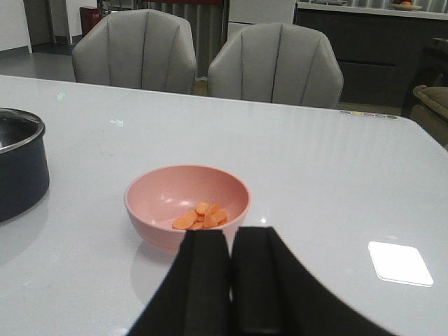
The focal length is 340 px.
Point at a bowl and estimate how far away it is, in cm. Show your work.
Location: (159, 196)
Endpoints: (131, 219), (249, 191)
Size in the image = √((249 - 131)² + (219 - 191)²) = 121 px
Real size ≈ 13.5 cm
Depth = focal length · real size / size in the image = 340 · 13.5 / 121 = 37.9 cm
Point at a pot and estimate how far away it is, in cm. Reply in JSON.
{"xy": [24, 169], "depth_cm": 39.1}
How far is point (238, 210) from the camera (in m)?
0.399
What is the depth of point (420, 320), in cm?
31.2
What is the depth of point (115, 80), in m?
1.362
